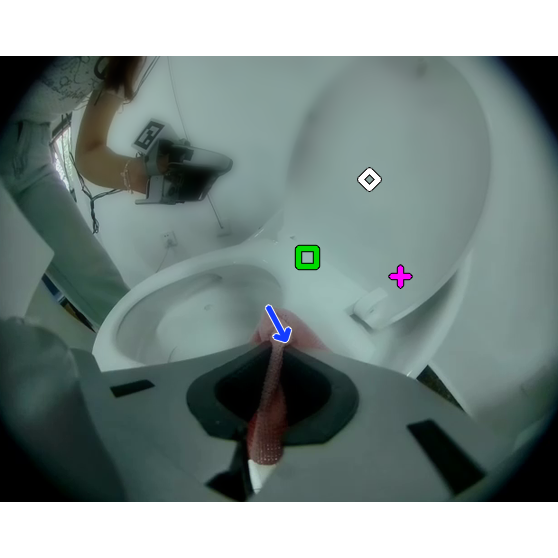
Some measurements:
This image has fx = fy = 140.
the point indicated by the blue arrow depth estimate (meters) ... 0.102
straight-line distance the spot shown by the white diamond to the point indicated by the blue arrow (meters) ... 0.221
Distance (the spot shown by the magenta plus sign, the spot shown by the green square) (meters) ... 0.144
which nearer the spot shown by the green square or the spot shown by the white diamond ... spot shown by the white diamond
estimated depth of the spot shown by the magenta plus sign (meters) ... 0.119
